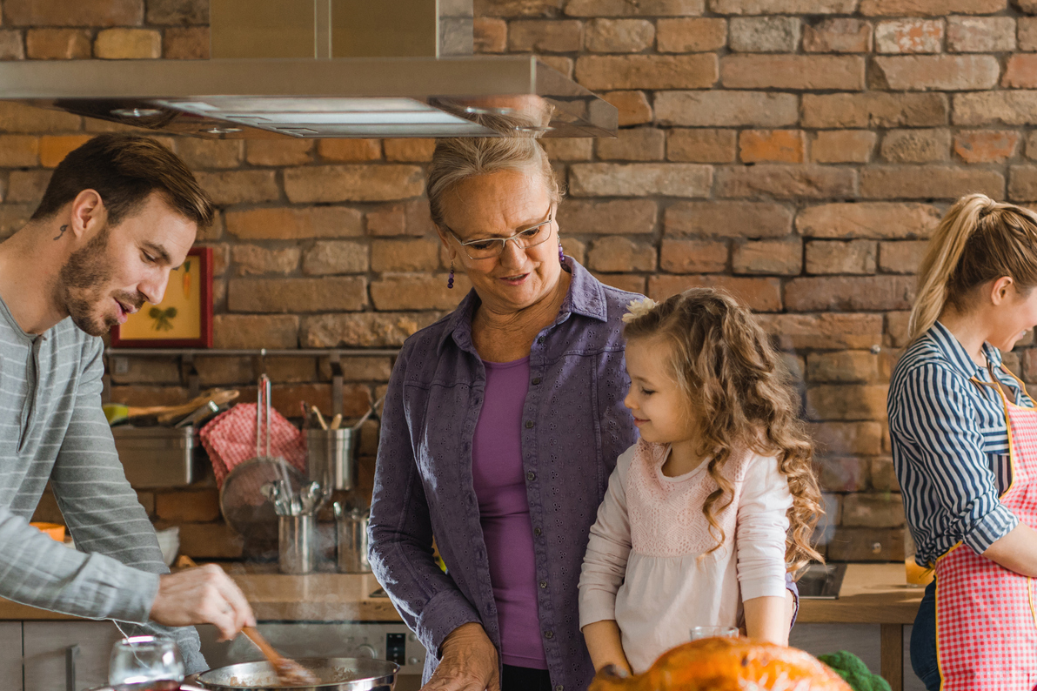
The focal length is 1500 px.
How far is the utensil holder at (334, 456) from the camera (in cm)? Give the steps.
Edges: (330, 428), (329, 494)
Real size ≈ 15.3 cm
Apparent size = √((330 - 329)² + (494 - 428)²) = 66 px
Depth = focal length · real size / apparent size = 1500 · 15.3 / 66 = 347.7 cm
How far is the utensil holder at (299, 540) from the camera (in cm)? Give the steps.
Edges: (296, 514), (297, 574)
Real size ≈ 13.8 cm
Apparent size = √((297 - 296)² + (574 - 514)²) = 60 px
Depth = focal length · real size / apparent size = 1500 · 13.8 / 60 = 345.0 cm
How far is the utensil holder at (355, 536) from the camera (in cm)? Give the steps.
Edges: (352, 507), (353, 573)
Real size ≈ 15.4 cm
Apparent size = √((353 - 352)² + (573 - 507)²) = 66 px
Depth = focal length · real size / apparent size = 1500 · 15.4 / 66 = 350.0 cm
